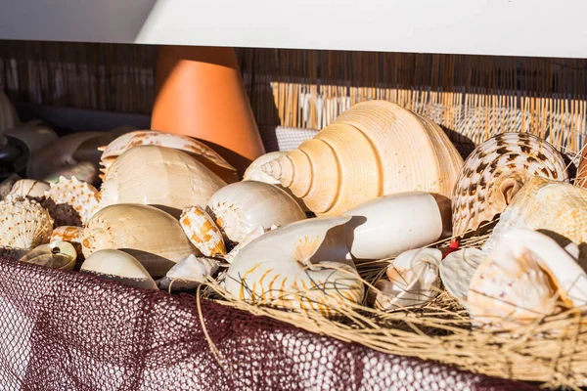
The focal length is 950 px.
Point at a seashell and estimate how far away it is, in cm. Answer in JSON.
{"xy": [369, 159], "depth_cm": 115.0}
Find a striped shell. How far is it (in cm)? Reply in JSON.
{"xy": [297, 269], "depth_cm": 92.6}
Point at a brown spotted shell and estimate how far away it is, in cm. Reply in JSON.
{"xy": [500, 176], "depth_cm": 104.5}
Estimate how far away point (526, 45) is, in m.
0.980
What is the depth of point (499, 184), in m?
1.038
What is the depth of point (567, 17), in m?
0.958
